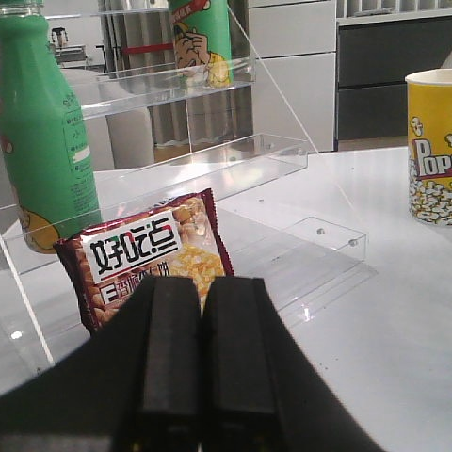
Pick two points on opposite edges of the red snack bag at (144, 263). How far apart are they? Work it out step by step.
Real span ≈ 13.1 cm
Edge pixels: (75, 287), (219, 239)
Span in pixels = √((219 - 75)² + (287 - 239)²) = 152 px
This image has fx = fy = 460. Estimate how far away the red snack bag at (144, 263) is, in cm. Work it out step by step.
Distance = focal length · real span / span in pixels = 460 · 13.1 / 152 = 39.6 cm
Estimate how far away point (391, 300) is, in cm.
44.5
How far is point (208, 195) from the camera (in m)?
0.414
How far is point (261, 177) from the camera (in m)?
0.500
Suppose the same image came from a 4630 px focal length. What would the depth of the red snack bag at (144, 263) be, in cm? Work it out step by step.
Distance = focal length · real span / span in pixels = 4630 · 13.1 / 152 = 399.0 cm
